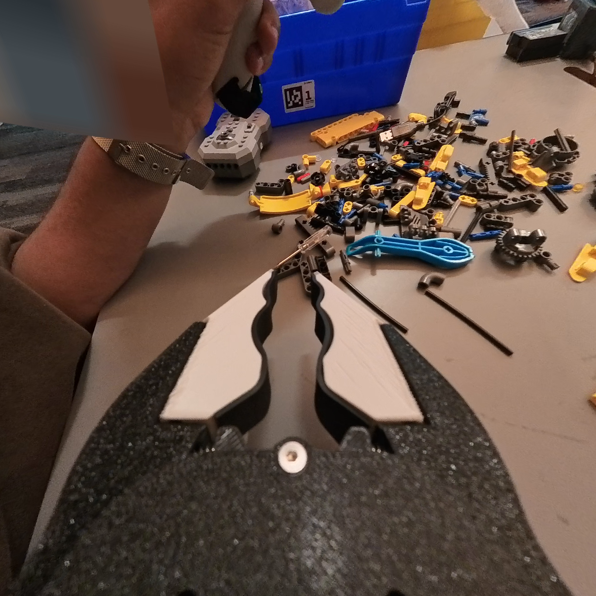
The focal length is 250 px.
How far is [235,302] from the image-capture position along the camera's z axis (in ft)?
0.351

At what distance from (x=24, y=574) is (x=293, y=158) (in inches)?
14.87

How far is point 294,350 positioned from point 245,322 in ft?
0.301

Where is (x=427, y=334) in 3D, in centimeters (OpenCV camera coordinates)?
(9.1, 2.6, 17.6)

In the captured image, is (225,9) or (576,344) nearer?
(225,9)

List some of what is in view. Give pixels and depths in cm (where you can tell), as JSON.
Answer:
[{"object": "grey battery box", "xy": [235, 148], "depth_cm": 26.4}, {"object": "grey table", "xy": [534, 413], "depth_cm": 14.6}, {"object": "small clear-handled screwdriver", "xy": [311, 240]}]

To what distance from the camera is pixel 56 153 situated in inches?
75.69

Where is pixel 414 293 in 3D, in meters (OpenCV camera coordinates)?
(0.090, -0.003, 0.194)

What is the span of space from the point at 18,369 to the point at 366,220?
273mm

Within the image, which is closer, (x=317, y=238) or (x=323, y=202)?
(x=317, y=238)

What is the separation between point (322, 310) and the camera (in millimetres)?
104

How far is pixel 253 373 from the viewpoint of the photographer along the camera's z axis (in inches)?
2.94

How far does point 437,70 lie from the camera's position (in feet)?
1.243

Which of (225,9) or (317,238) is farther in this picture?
(317,238)

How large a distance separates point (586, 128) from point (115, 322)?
1.686 feet

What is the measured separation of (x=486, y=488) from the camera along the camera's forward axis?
0.051 meters

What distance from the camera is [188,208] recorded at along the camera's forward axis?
10.87 inches

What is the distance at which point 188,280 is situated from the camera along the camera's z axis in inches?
8.81
